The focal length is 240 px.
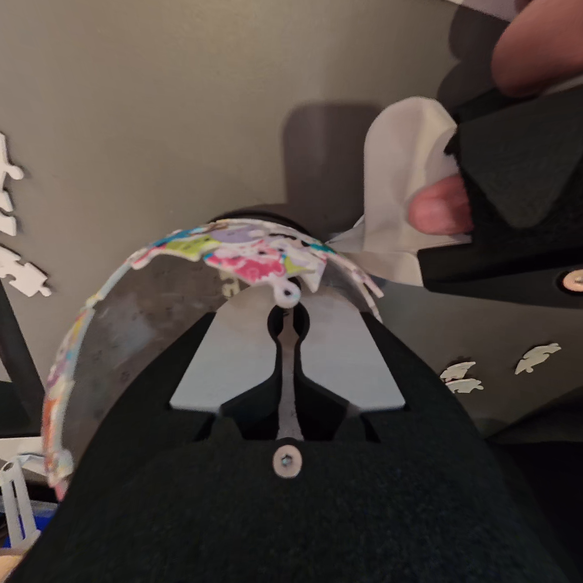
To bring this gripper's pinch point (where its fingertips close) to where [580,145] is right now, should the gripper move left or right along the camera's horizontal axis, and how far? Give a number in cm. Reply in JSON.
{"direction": "right", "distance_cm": 5.4}

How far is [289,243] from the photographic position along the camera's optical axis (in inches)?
2.91

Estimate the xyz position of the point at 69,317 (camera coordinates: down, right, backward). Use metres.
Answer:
(0.019, -0.164, -0.181)

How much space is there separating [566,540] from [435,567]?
1.253 feet

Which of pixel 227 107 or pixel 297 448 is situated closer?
pixel 297 448

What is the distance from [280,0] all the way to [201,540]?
0.15 meters

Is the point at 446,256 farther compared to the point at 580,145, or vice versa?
the point at 446,256

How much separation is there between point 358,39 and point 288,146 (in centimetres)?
4.3

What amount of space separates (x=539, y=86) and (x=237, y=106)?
99mm

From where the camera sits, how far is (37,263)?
0.15m

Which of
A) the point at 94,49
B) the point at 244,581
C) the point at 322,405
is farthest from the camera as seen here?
the point at 94,49

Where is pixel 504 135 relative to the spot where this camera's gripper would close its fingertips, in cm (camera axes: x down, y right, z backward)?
(-2.4, 4.8, 9.0)

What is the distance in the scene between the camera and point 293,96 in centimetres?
10.2

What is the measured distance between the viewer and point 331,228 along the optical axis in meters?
0.14

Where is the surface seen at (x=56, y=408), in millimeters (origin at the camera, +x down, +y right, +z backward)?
(30, -60, -63)

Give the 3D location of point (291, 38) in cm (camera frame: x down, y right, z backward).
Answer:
(-9.4, 0.0, -9.1)

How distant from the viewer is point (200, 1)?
0.08 meters

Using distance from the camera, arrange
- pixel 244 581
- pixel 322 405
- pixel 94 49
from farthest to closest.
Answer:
1. pixel 94 49
2. pixel 322 405
3. pixel 244 581

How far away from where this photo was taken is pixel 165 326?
0.14 m

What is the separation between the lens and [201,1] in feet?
0.28

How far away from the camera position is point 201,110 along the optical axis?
0.341ft

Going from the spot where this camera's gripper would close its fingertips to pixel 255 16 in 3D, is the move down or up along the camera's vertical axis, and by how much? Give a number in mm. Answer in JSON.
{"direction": "up", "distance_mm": 88}

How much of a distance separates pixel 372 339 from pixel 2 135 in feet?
0.58

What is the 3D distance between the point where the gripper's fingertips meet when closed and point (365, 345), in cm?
7.3

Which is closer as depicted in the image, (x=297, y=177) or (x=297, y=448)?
(x=297, y=448)

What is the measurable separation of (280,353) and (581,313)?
0.26 meters

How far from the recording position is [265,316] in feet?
0.30
